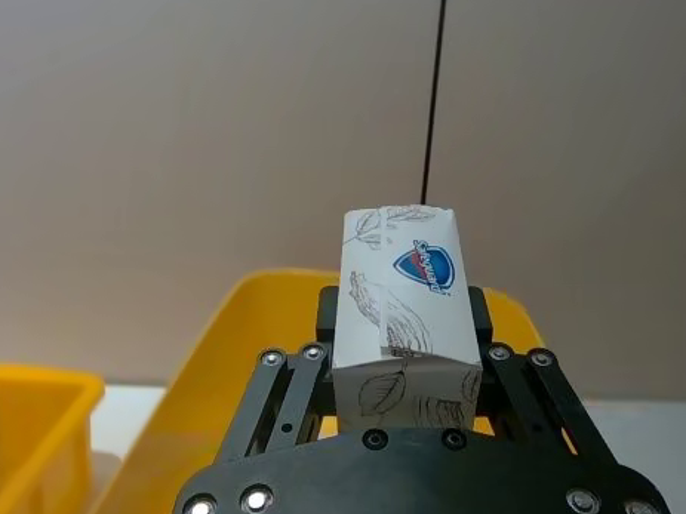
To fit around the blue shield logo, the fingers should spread 1.4 cm.
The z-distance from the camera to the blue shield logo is 15.4 cm.
